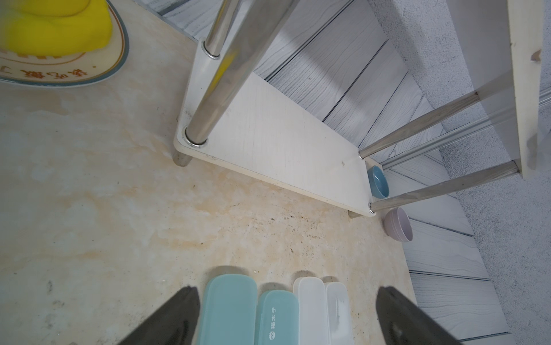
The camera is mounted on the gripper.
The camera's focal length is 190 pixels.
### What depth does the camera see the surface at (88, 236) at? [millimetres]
202 millimetres

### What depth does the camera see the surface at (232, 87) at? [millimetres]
171 millimetres

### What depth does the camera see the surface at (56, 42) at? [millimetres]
200 millimetres

